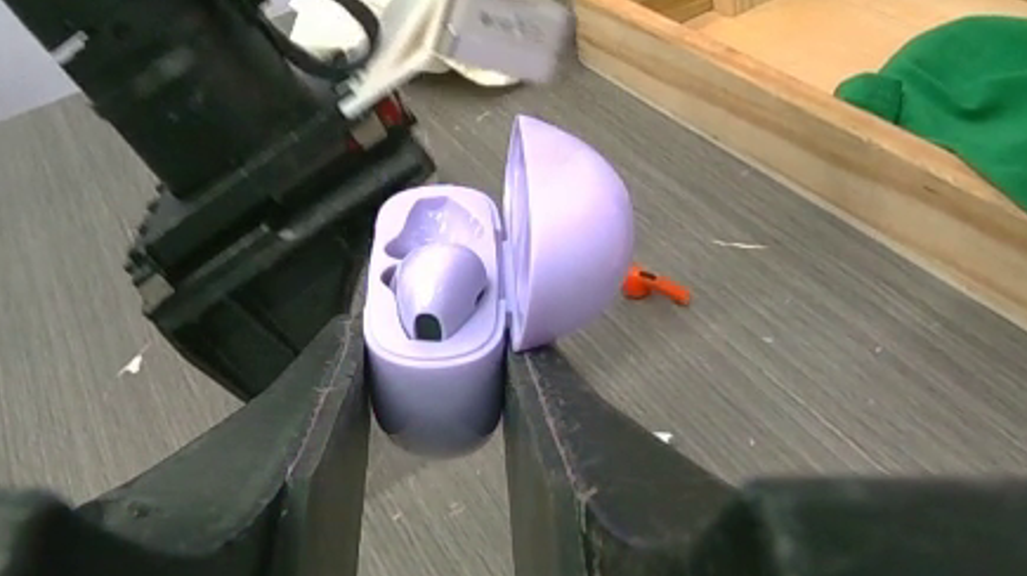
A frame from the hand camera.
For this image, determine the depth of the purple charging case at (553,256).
In camera coordinates, the purple charging case at (553,256) has a depth of 12.1 centimetres.
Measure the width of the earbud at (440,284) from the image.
The width of the earbud at (440,284) is 1.3 centimetres.
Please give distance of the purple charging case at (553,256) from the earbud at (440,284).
Between the purple charging case at (553,256) and the earbud at (440,284), the distance is 1.7 centimetres.
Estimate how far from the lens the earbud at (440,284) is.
In camera coordinates, the earbud at (440,284) has a depth of 12.8 centimetres.
